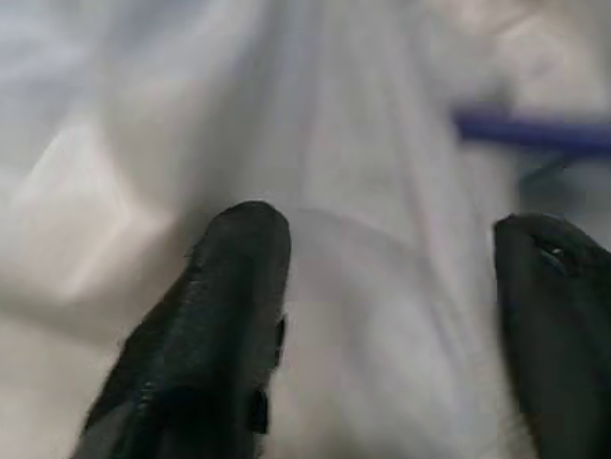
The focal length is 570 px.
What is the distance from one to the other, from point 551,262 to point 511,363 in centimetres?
1.7

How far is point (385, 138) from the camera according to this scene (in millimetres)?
115

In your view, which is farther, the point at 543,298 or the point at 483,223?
the point at 483,223

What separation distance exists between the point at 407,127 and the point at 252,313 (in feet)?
0.195

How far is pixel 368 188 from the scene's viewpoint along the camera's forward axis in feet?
0.363

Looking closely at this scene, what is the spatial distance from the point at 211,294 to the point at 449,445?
44 millimetres

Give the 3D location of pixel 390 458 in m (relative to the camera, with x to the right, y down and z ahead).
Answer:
(0.014, 0.036, 0.092)

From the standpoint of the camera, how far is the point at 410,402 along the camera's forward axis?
91mm

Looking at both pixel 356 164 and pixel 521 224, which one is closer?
pixel 521 224

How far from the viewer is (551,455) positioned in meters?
0.072

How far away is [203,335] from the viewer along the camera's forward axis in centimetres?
6.7

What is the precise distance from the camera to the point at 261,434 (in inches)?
2.98

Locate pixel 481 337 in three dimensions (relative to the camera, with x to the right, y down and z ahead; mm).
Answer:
(27, 17, 87)

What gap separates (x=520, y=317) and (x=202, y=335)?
1.75 inches

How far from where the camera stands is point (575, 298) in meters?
0.070

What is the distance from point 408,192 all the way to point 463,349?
32 mm

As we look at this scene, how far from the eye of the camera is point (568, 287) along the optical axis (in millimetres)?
71

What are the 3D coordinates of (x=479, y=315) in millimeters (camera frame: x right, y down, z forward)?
(28, 14, 89)

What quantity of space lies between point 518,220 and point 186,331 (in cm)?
5.0

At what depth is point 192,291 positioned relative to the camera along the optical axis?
7.3 centimetres
